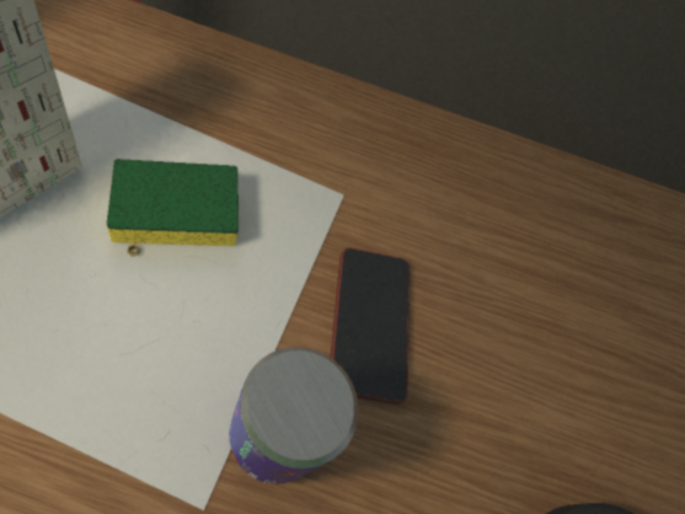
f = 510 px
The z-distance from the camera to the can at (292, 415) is 30 cm.
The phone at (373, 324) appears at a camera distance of 46 cm.
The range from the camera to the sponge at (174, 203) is 44 cm.
